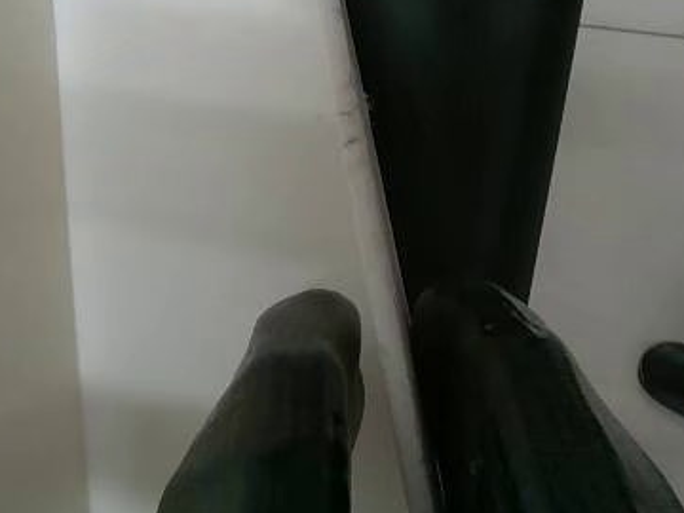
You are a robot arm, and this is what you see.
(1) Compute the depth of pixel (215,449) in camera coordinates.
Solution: 6.8 cm
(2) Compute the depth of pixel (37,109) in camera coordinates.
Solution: 15.7 cm
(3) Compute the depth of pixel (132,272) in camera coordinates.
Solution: 14.4 cm
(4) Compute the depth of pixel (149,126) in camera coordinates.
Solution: 15.7 cm
